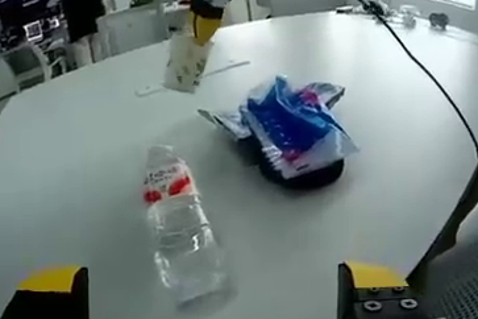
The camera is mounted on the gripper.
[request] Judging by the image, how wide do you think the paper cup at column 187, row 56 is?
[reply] Approximately 53 mm.
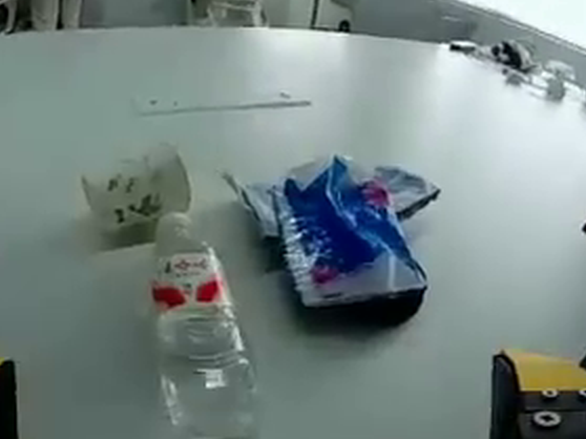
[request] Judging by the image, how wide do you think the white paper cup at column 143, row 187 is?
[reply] Approximately 54 mm.
